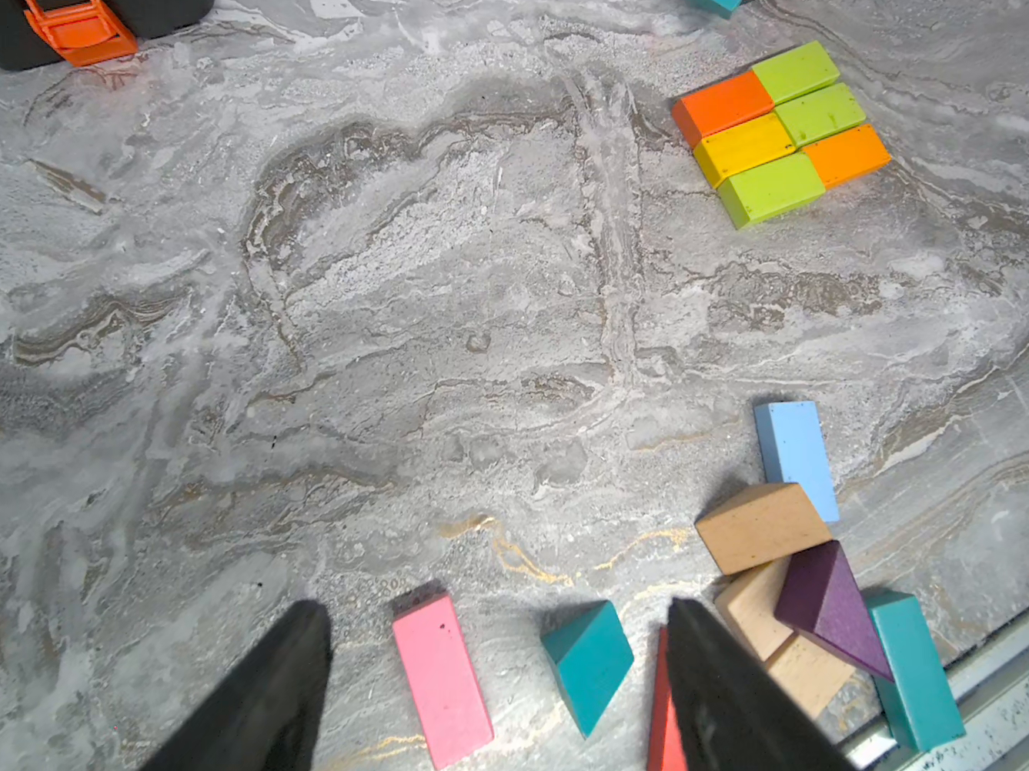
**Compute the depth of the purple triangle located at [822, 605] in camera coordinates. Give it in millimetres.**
About 233 millimetres from the camera.

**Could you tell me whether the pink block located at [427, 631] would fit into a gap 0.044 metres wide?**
yes

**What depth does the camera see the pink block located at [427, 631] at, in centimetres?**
The pink block located at [427, 631] sits about 24.0 centimetres away.

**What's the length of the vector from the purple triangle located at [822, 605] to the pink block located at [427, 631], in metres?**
approx 0.180 metres

